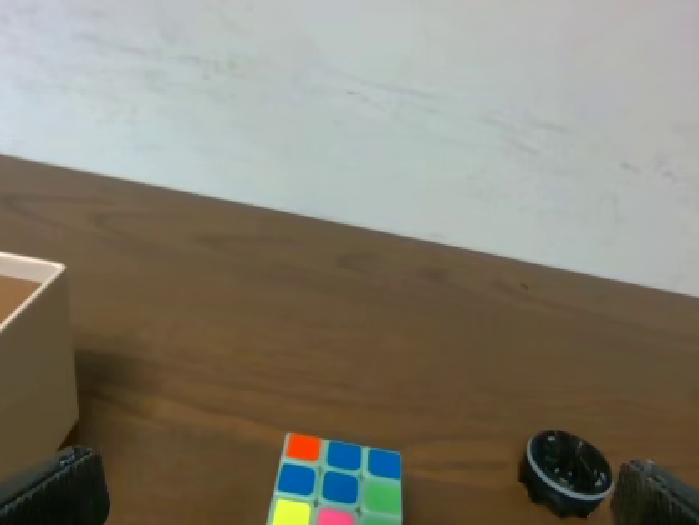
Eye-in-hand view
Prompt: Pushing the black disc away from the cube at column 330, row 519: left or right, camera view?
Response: right

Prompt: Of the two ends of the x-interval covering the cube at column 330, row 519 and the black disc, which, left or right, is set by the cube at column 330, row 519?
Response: left

